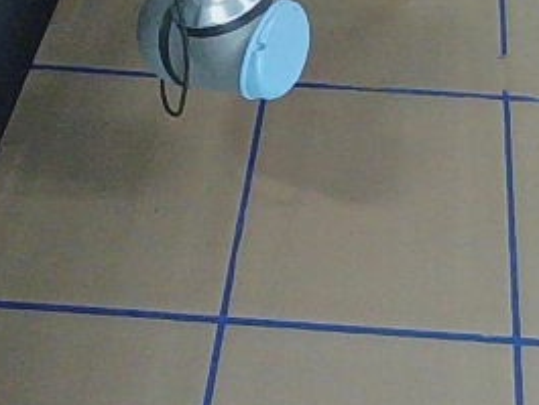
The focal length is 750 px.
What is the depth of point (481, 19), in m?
1.342
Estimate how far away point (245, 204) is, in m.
1.126
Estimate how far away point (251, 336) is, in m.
1.008
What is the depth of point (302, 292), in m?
1.048
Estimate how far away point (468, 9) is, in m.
1.354
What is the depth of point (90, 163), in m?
1.167
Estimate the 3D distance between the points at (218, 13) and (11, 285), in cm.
54.7
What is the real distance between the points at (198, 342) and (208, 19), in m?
0.459
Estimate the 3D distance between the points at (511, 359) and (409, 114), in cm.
41.2
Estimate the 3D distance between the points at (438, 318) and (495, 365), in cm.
9.5
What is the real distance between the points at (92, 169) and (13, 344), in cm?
27.6
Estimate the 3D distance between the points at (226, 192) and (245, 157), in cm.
6.5
